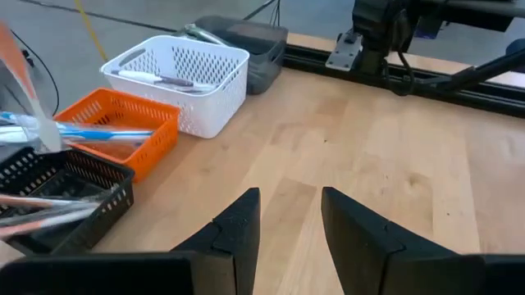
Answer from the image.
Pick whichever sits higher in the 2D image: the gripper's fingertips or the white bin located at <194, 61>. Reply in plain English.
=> The white bin located at <194, 61> is higher in the 2D image.
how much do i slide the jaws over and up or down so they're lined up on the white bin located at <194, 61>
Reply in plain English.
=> Just 14.1 cm to the left and 4.3 cm up.
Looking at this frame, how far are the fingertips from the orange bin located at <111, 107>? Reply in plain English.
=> Looks like 41.1 cm.
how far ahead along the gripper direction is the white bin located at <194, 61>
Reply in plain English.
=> Approx. 41.3 cm.
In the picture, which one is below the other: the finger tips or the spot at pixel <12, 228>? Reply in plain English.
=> In the picture, the spot at pixel <12, 228> is below the finger tips.
